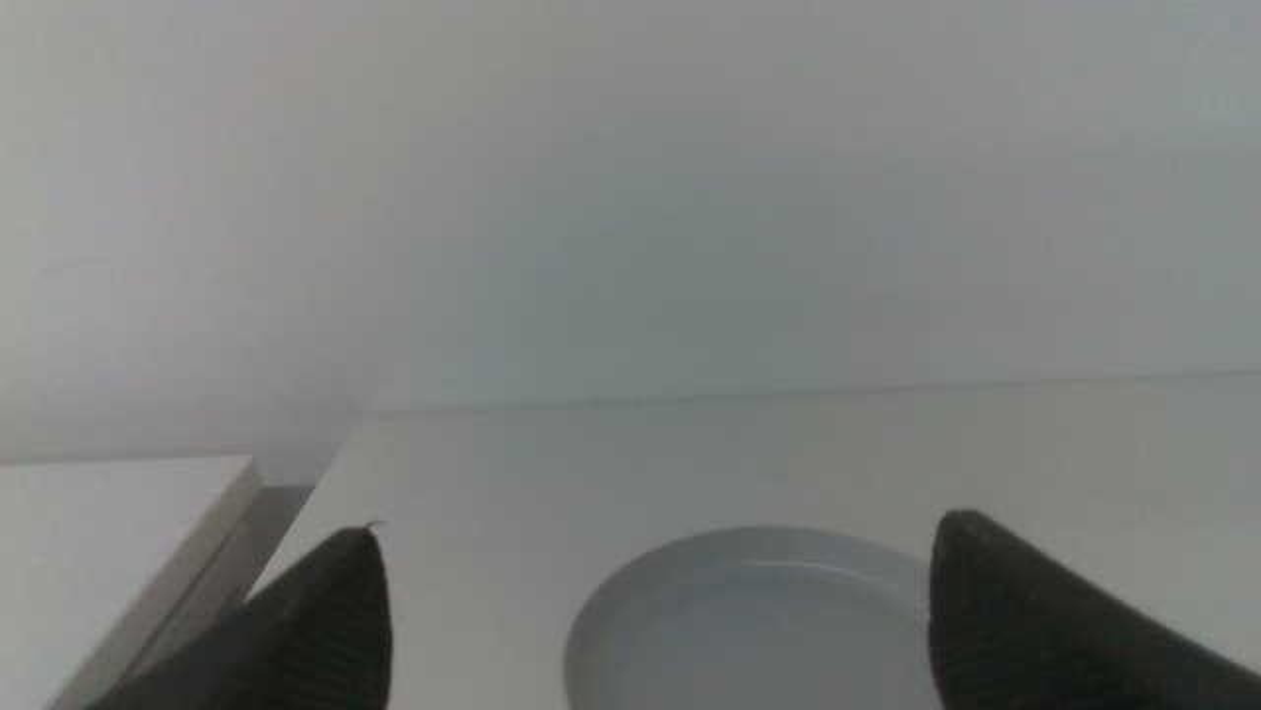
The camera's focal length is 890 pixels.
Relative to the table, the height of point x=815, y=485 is 0 mm.
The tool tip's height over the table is 201 mm.
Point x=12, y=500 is 0 mm above the table.
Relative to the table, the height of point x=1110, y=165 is 157 mm.
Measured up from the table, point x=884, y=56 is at 235 mm.
